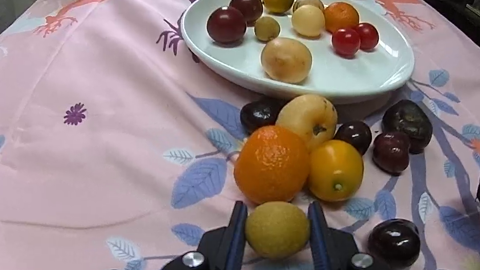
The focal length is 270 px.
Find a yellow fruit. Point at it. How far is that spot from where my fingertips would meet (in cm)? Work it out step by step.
Where the fingertips would meet: pixel (275, 209), depth ≈ 13.1 cm
Yellow fruit: pixel (335, 171), depth ≈ 15.2 cm
Forward = object depth − fingertip depth = 15.2 − 13.1 = 2.1 cm
Right of the fingertips ≈ 3.4 cm
Down from the fingertips ≈ -1.6 cm
Straight-line distance = √(forward² + right² + down²) = √(2.1² + 3.4² + (-1.6)²) = 4.3 cm
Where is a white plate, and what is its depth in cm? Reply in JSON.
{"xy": [366, 74], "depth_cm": 27.0}
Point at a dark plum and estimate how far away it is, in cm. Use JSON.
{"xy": [393, 242], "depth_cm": 13.2}
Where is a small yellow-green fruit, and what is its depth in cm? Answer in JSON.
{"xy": [278, 230], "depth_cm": 10.4}
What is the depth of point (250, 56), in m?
0.265
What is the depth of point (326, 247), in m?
0.088
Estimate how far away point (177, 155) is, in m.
0.184
